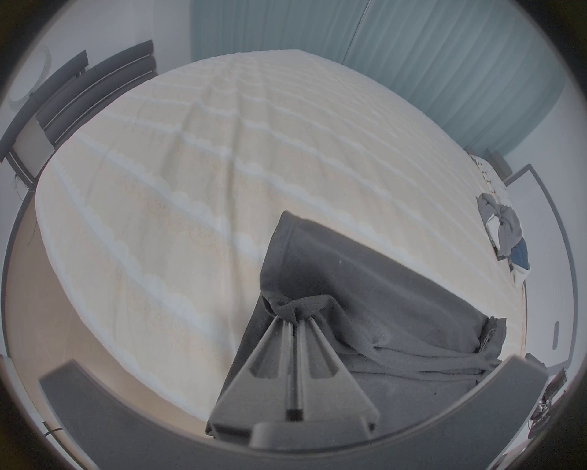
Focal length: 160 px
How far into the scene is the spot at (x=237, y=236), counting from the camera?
13.5cm

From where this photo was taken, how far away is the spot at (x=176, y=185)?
14.0cm

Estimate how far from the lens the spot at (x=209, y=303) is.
11.0cm

